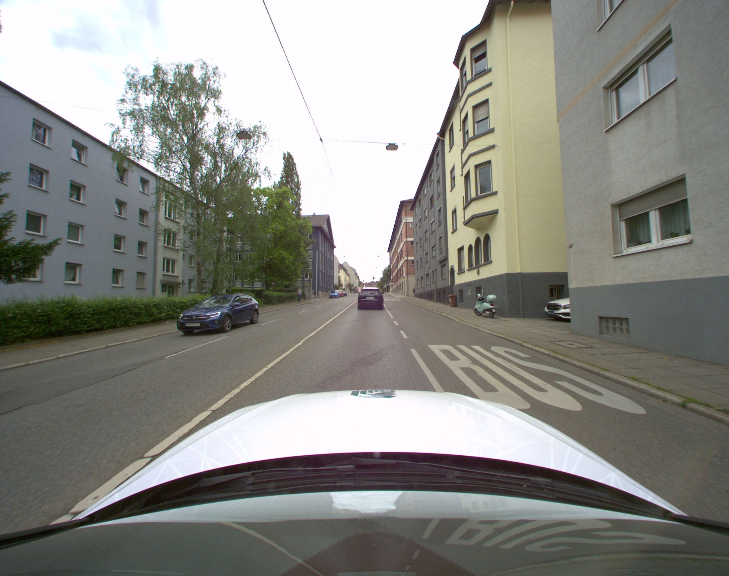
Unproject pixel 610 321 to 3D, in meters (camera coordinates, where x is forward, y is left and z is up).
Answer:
(7.33, -6.46, -0.93)

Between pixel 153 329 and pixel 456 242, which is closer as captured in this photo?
pixel 153 329

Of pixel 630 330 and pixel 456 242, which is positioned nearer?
pixel 630 330

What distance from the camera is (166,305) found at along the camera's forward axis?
13.9 metres

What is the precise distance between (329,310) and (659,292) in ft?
54.9

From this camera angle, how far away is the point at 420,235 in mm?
36568

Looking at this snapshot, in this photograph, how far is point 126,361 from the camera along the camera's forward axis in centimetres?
659

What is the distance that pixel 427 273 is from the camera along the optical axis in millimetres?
32408

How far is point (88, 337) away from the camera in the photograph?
9776 mm

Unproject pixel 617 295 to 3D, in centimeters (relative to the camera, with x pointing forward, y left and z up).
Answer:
(695, -633, -23)

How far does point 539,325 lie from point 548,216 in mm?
5956

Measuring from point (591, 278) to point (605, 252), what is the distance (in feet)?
2.64

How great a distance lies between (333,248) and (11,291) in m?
58.7

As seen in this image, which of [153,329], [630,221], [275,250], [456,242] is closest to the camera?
[630,221]

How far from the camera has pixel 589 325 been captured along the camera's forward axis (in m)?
7.88

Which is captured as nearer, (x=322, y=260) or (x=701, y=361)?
(x=701, y=361)

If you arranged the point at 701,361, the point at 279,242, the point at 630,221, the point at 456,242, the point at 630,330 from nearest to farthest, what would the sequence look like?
the point at 701,361 < the point at 630,330 < the point at 630,221 < the point at 456,242 < the point at 279,242

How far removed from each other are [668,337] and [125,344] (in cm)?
1478

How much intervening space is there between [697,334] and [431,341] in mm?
5316

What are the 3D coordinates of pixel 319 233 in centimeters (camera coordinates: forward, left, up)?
(5383, 986, 1029)

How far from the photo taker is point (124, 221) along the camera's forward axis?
21983 millimetres

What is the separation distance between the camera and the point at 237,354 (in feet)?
21.8

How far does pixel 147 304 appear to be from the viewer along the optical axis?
41.3 ft
